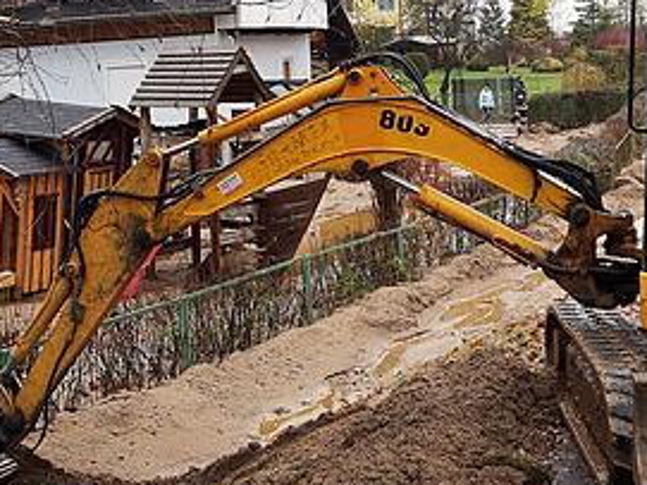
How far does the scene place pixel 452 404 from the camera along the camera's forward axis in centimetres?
779

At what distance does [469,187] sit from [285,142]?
14.1 metres

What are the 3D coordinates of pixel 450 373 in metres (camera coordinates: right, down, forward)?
(0.81, 0.84, 8.79)

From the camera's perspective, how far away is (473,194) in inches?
796

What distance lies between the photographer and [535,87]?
5396 centimetres

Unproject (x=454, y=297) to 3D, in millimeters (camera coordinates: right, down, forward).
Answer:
(1449, 602, 15021)

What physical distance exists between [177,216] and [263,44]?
2619cm

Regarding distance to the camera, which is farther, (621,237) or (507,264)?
(507,264)

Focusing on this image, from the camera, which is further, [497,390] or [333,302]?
[333,302]

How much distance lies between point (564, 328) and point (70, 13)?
22.2 m

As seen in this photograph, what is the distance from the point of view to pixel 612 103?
41.8 m

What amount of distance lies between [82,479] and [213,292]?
3.20 m

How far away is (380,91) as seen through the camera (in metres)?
6.86

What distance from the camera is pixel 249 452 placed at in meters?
8.64

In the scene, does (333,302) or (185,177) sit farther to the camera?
(333,302)

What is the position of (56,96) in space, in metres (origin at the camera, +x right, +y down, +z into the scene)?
(-6.22, -3.39, 31.16)

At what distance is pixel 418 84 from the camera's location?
7197 mm

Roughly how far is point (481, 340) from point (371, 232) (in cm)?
442

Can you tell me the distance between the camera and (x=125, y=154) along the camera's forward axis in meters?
16.1

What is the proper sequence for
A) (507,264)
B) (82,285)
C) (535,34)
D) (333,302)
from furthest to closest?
(535,34)
(507,264)
(333,302)
(82,285)

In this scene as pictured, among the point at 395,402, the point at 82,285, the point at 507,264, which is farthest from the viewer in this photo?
the point at 507,264

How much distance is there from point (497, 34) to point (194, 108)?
58.8 metres

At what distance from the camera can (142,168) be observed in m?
6.77
